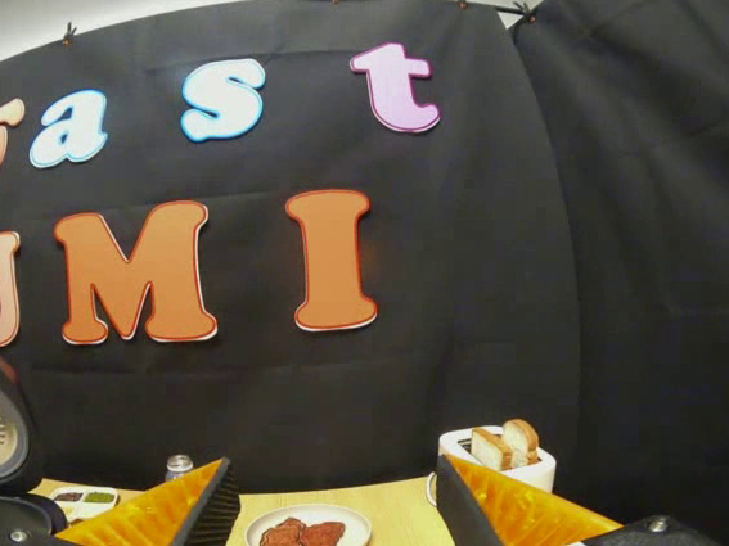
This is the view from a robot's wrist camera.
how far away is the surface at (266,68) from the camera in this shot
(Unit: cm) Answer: Maybe 81 cm.
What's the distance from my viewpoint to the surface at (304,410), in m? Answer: The surface at (304,410) sits about 0.78 m away.
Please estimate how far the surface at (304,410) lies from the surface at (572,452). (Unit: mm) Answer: It's about 639 mm.
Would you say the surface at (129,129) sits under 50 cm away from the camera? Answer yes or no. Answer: no
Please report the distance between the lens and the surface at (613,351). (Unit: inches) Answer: About 29 in.
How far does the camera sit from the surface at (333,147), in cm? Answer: I'd say 82 cm.
